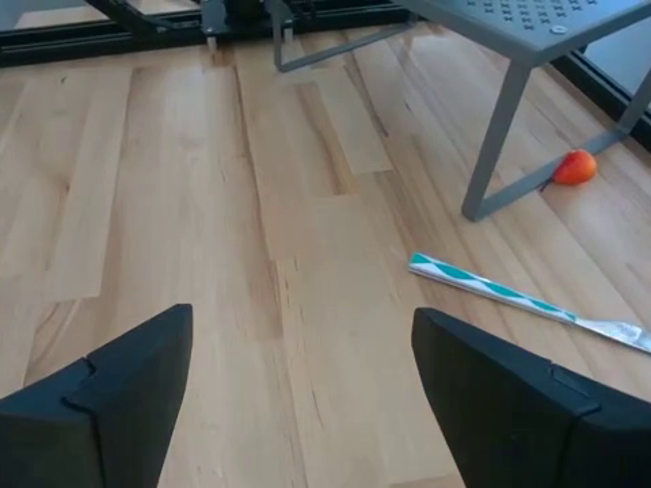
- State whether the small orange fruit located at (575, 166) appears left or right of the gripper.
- right
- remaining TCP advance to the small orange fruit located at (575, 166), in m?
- approximately 0.296 metres
